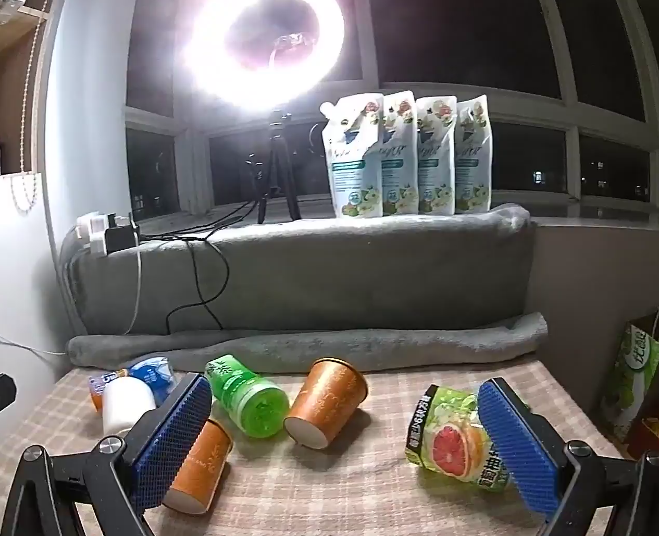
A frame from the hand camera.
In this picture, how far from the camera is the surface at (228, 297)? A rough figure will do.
The surface at (228, 297) appears at a camera distance of 47 cm.

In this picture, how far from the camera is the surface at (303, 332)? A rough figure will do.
The surface at (303, 332) appears at a camera distance of 47 cm.

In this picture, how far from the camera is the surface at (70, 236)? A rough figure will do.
The surface at (70, 236) appears at a camera distance of 53 cm.

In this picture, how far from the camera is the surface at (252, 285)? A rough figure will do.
The surface at (252, 285) appears at a camera distance of 46 cm.

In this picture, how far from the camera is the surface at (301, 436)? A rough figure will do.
The surface at (301, 436) appears at a camera distance of 30 cm.

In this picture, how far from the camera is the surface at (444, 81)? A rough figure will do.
The surface at (444, 81) appears at a camera distance of 105 cm.

